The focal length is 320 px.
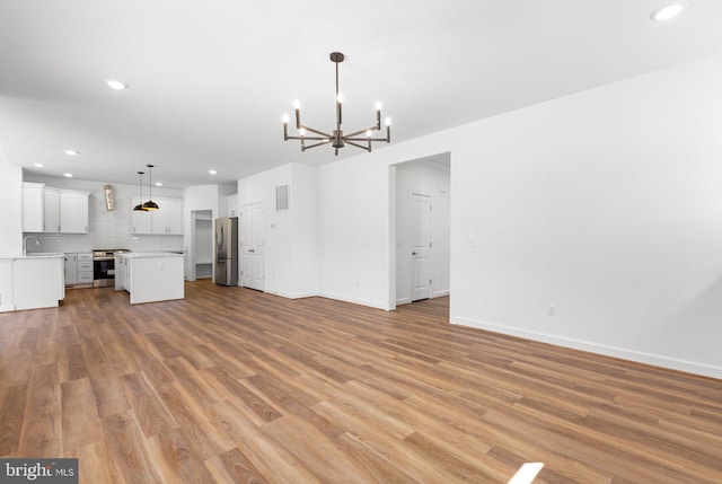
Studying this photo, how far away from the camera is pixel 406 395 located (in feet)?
8.10

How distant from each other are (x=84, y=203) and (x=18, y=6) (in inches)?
307

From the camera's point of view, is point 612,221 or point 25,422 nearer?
point 25,422

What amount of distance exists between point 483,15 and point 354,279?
15.2 ft

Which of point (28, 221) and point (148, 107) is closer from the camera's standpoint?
point (148, 107)

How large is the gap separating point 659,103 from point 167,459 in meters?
4.78

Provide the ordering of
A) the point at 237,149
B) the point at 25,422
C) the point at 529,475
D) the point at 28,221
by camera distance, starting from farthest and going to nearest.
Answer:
the point at 28,221 > the point at 237,149 > the point at 25,422 > the point at 529,475

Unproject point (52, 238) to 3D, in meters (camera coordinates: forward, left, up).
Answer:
(8.12, 7.78, 0.09)

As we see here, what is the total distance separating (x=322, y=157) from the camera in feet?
20.6

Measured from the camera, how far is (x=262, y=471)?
5.43 feet

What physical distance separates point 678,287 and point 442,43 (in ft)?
9.99

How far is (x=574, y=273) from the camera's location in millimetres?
3529

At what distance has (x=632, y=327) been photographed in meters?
3.17

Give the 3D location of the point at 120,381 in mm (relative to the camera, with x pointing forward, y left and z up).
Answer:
(2705, 2024, -1176)

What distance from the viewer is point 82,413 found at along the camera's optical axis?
7.20 ft

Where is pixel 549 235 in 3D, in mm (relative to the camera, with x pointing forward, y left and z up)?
(3713, -2180, 78)

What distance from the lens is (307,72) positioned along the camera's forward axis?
10.1 ft

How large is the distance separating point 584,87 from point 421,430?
145 inches

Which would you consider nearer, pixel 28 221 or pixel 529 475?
pixel 529 475

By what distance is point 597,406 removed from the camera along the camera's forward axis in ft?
7.55

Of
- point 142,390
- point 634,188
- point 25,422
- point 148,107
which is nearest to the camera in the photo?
point 25,422

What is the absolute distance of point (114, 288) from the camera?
324 inches

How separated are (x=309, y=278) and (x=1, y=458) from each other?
525 centimetres
